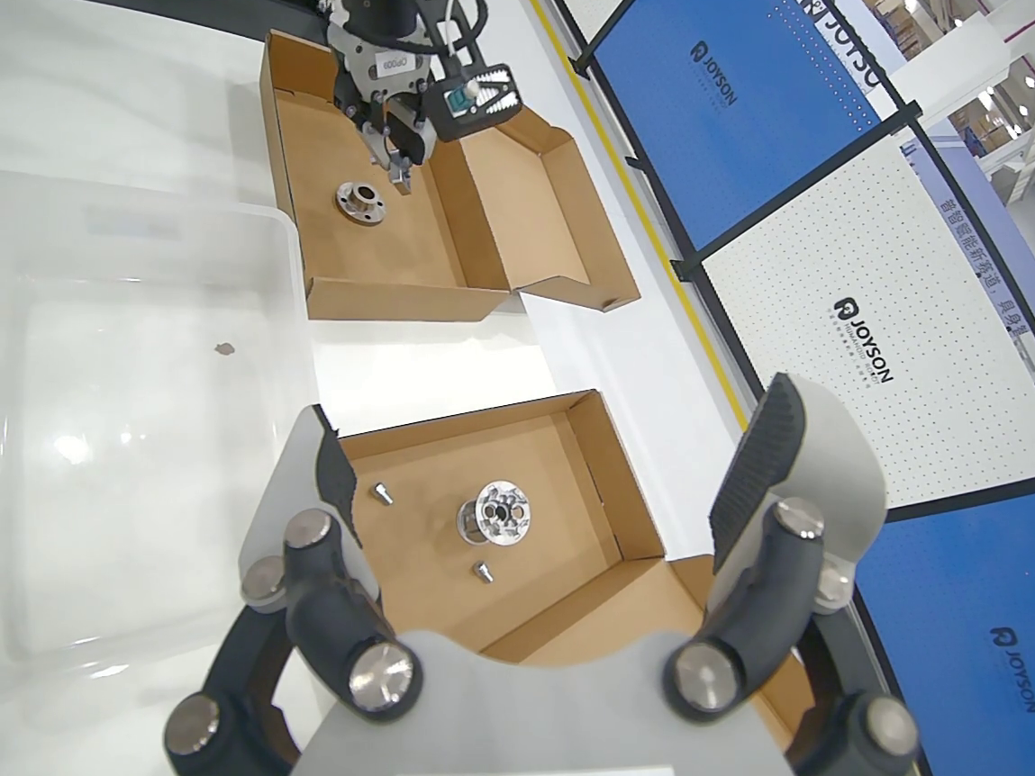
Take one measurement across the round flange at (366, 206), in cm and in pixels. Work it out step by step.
True size ≈ 5.7 cm
Edges: (338, 187), (383, 218)
Apparent size = sqrt((383 - 338)^2 + (218 - 187)^2) = 55 px
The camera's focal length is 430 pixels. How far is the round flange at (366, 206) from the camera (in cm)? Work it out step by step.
Depth = focal length * true size / apparent size = 430 * 5.7 / 55 = 44.6 cm
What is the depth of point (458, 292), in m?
0.45
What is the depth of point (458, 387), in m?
0.47
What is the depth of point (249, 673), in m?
0.07
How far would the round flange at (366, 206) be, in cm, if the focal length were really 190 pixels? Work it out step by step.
Depth = focal length * true size / apparent size = 190 * 5.7 / 55 = 19.7 cm
